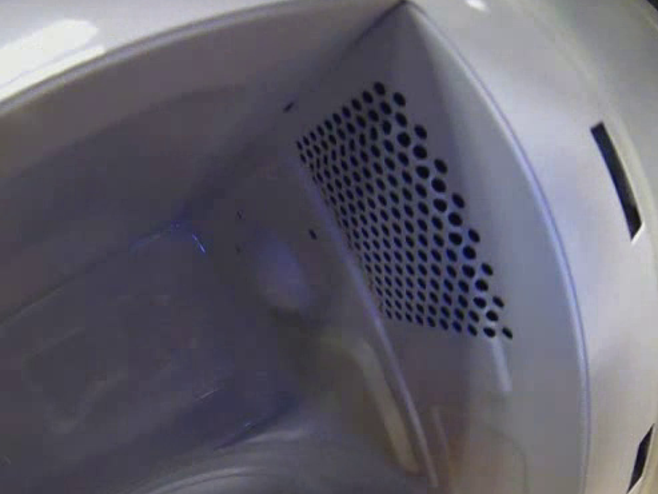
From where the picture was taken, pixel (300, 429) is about 9.5 in away.
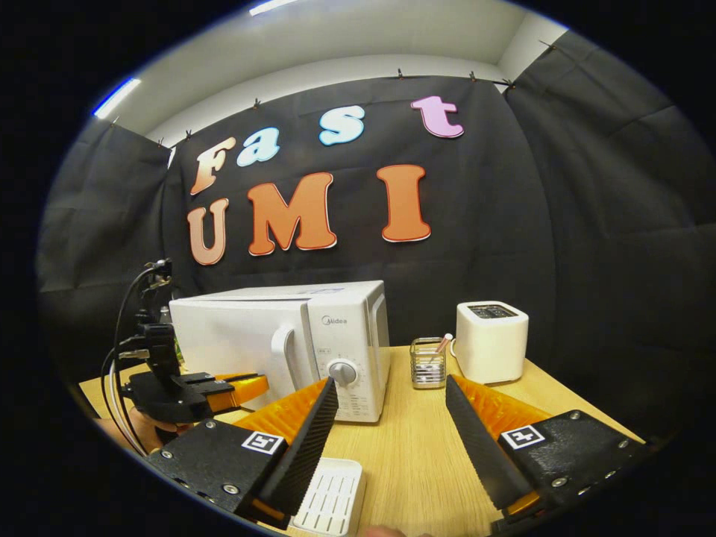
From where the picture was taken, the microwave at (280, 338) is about 11.1 in away.
